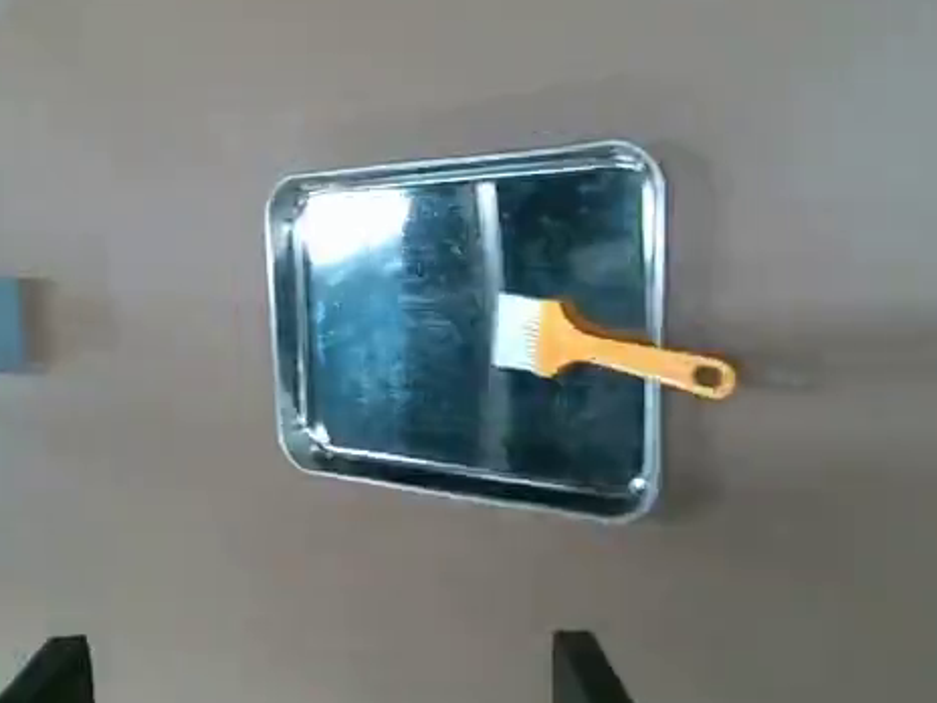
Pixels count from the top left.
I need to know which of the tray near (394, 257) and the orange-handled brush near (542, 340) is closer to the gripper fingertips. the orange-handled brush
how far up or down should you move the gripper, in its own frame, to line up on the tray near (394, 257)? 8.1 cm up
